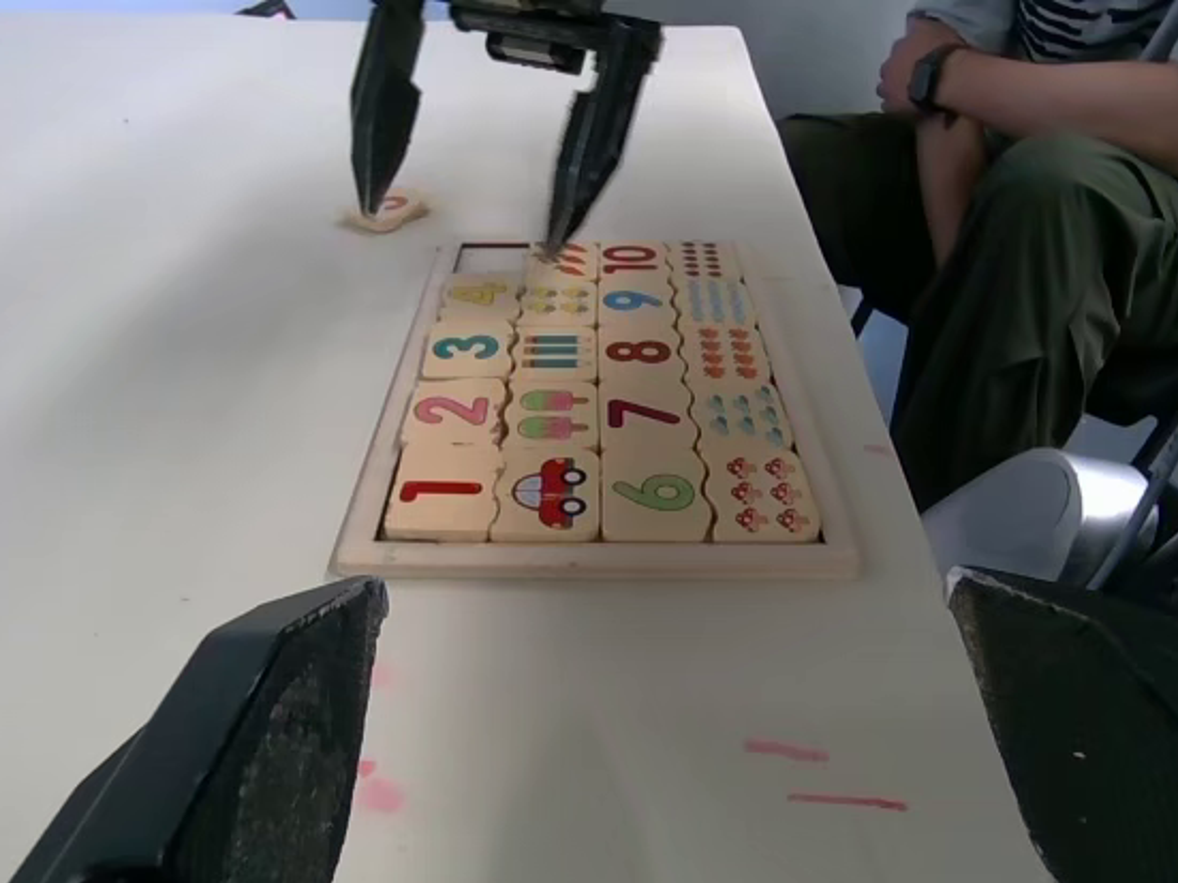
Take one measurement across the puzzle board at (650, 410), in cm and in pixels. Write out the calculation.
Real size ≈ 13.5 cm
Edge pixels: (383, 410), (811, 410)
Size in pixels = 811 - 383 = 428 px
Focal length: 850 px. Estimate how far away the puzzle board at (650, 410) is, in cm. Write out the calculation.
Depth = focal length × real size / size in pixels = 850 × 13.5 / 428 = 26.8 cm
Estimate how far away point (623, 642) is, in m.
0.197
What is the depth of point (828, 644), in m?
0.197
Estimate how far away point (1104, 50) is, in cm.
88.3
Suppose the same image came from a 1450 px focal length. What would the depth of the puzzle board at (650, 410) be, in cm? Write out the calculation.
Depth = focal length × real size / size in pixels = 1450 × 13.5 / 428 = 45.7 cm
